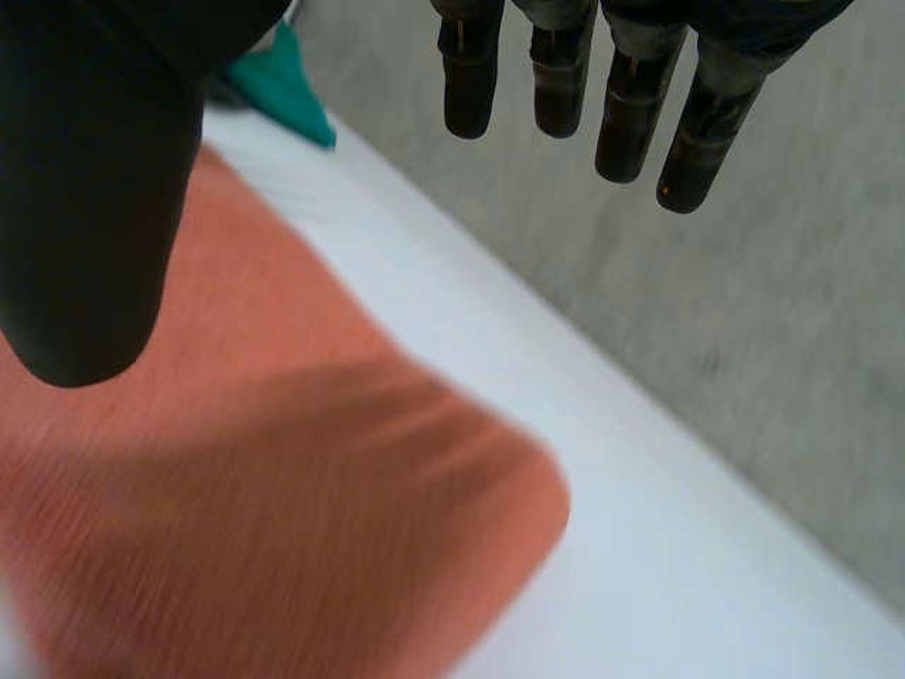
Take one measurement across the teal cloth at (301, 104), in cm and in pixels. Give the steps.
True size ~ 12.4 cm
Opposite edges: (258, 52), (334, 143)
Apparent size = sqrt((334 - 258)**2 + (143 - 52)**2) = 119 px
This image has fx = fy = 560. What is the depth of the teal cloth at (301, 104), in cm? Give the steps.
Depth = focal length * true size / apparent size = 560 * 12.4 / 119 = 58.4 cm
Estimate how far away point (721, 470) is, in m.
0.563
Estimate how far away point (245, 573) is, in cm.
17.0
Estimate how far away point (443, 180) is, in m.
0.745
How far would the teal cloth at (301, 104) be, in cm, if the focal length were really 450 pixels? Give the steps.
Depth = focal length * true size / apparent size = 450 * 12.4 / 119 = 46.9 cm
